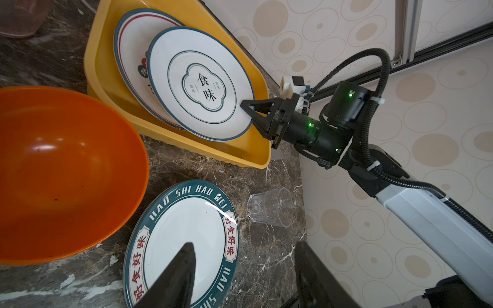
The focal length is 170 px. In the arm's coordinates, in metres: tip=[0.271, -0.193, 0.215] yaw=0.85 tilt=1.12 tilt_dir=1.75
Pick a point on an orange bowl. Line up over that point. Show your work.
Orange bowl: pixel (67, 173)
Where the gripper would land: (110, 233)
Offset right in the image: about -0.059 m
Offset up in the image: about 0.053 m
Image right, in the arm's axes = (cos(yaw), sin(yaw)) = (cos(0.85), sin(0.85)) = (0.660, 0.751)
Image up, in the arm's axes = (-sin(yaw), cos(yaw)) = (-0.751, 0.660)
Move = offset right * image right + offset up * image up = -0.059 * (0.660, 0.751) + 0.053 * (-0.751, 0.660) = (-0.079, -0.009) m
New position = tip + move = (0.271, -0.193) + (-0.079, -0.009) = (0.192, -0.202) m
Distance to move = sqrt((-0.079)^2 + (-0.009)^2) = 0.080 m
Already lined up (within 0.02 m)? 0.080 >= 0.02, so no
